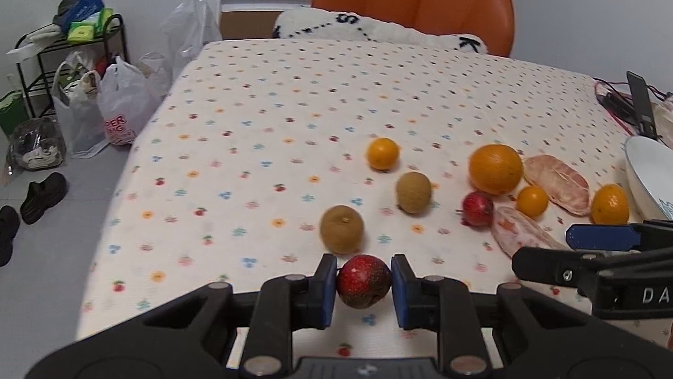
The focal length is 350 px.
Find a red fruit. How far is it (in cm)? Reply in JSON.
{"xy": [475, 205], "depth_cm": 22.6}
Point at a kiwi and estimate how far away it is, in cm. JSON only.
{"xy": [341, 227], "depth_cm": 19.3}
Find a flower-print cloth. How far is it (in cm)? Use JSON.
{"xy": [257, 139], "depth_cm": 27.4}
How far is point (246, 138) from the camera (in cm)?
27.3
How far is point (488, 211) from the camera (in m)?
0.227
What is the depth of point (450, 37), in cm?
72.5
